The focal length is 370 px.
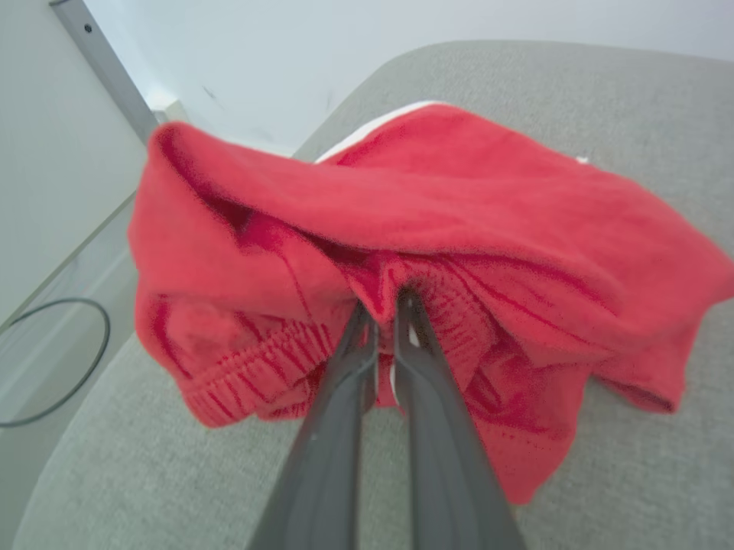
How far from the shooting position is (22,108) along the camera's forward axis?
1.718 feet

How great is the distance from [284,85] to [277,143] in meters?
0.117

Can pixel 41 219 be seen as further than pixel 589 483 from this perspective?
Yes

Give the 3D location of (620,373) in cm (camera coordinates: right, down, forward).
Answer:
(8.3, 3.2, 11.5)

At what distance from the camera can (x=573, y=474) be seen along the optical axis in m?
0.113

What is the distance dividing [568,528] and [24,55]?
768 mm

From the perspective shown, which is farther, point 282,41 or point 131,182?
point 131,182

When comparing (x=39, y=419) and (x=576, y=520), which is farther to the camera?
(x=39, y=419)

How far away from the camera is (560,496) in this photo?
0.111 metres

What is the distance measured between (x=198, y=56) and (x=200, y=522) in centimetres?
68.7

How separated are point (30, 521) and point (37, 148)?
60.1cm

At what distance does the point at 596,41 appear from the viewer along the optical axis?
393 millimetres

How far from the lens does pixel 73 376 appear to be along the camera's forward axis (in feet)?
1.945

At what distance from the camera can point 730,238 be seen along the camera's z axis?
15.1 centimetres

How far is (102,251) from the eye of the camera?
2.365ft

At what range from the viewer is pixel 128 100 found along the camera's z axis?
2.077 ft

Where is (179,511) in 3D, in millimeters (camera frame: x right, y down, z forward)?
(-70, 88, 133)

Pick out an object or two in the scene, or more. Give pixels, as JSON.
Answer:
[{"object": "red garment", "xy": [472, 206]}]
